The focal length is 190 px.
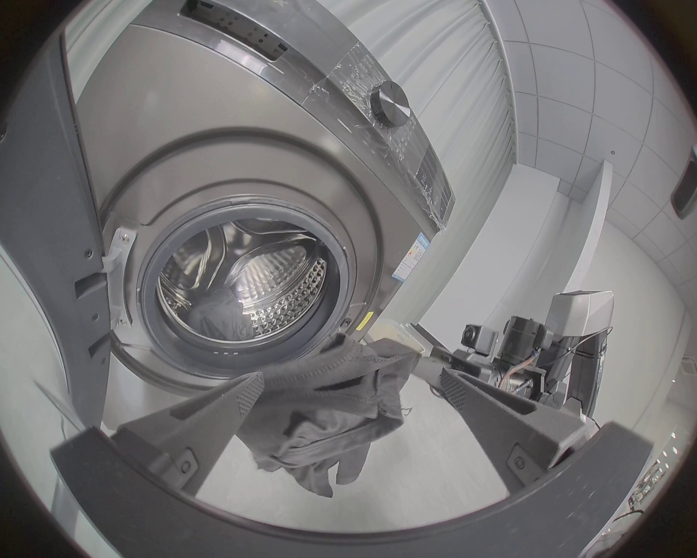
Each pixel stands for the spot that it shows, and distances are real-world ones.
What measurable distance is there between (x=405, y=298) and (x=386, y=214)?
165.1cm

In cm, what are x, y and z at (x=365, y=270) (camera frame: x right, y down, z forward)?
(3.1, -1.5, 34.3)

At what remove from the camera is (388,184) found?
248 mm

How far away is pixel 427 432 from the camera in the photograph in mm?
798

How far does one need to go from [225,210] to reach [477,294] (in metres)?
2.554

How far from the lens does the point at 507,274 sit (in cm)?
186.6

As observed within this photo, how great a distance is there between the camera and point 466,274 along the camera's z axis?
2144mm

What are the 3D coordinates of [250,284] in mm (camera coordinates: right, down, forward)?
(-283, 16, 511)

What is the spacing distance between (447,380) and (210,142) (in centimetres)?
25.5

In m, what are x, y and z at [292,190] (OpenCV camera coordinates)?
(-0.063, -0.100, 0.197)

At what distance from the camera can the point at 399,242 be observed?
33.9 centimetres

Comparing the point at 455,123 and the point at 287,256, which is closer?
the point at 287,256

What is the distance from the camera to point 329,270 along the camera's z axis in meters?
0.367

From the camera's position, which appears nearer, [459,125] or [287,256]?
[287,256]

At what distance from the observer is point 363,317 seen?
1.353 ft

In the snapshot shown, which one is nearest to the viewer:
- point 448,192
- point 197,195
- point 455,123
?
point 197,195

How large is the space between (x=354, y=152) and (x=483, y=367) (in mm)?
273

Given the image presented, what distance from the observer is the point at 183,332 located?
25.5 centimetres

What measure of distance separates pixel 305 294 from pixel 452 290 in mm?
2278

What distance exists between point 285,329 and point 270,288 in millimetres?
164

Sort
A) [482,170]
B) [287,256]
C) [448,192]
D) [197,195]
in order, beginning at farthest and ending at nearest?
[482,170] → [287,256] → [448,192] → [197,195]

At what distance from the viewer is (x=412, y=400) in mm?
1011

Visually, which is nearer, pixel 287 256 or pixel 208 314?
pixel 208 314
